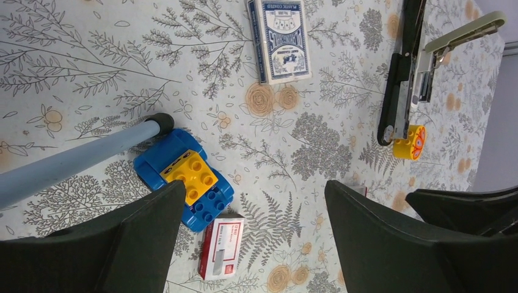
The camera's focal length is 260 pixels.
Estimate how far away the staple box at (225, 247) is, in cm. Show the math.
Actual span ~ 4.1 cm
Edges: (203, 244), (240, 249)
Apparent span = sqrt((240 - 203)**2 + (249 - 244)**2) = 37 px
Distance from the camera = focal length * actual span / apparent span = 260 * 4.1 / 37 = 28.8 cm
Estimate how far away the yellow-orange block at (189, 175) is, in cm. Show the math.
Actual span ~ 3.5 cm
Edges: (175, 160), (205, 192)
Apparent span = sqrt((205 - 175)**2 + (192 - 160)**2) = 44 px
Distance from the camera = focal length * actual span / apparent span = 260 * 3.5 / 44 = 20.7 cm
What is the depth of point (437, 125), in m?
0.548
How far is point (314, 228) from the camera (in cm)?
37.7
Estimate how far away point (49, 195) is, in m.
0.205
